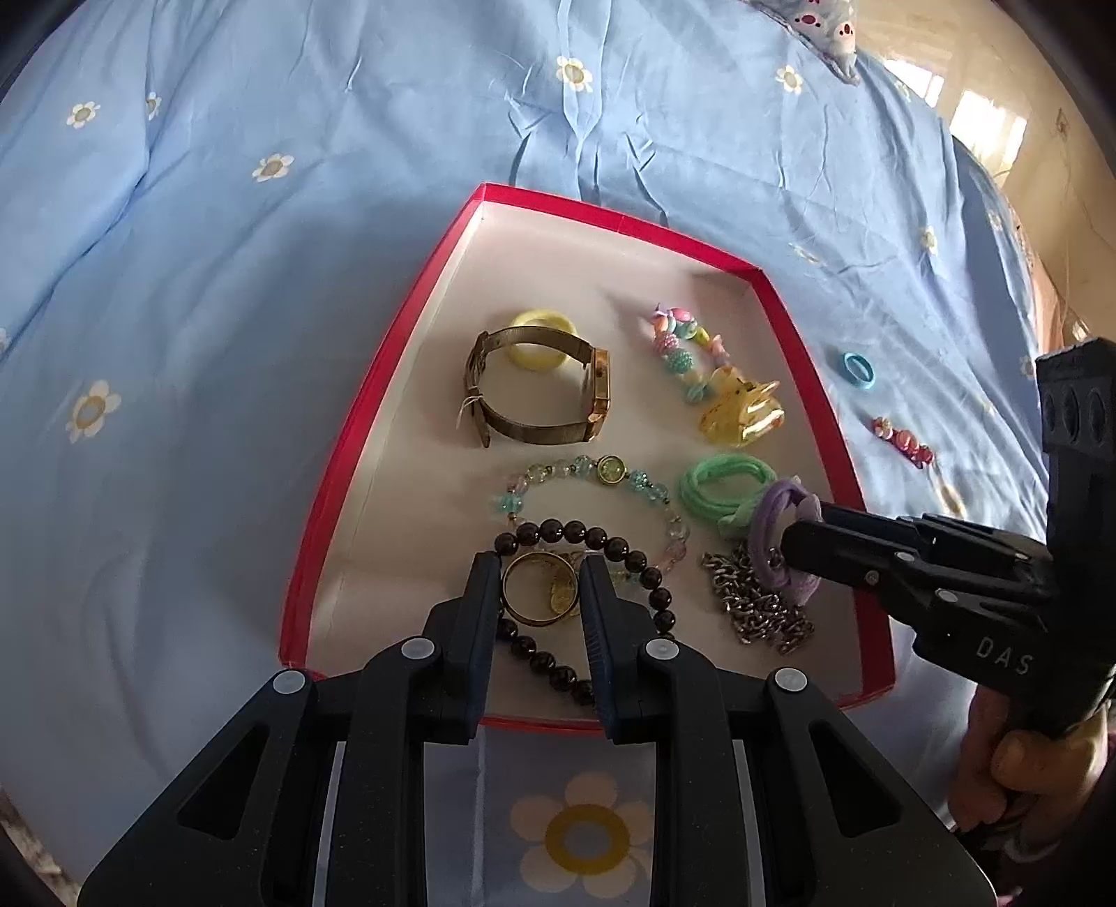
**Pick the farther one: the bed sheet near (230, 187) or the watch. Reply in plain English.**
When the bed sheet and the watch are compared by camera distance, the farther is the bed sheet.

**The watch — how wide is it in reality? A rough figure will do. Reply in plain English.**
The watch is roughly 6 cm across.

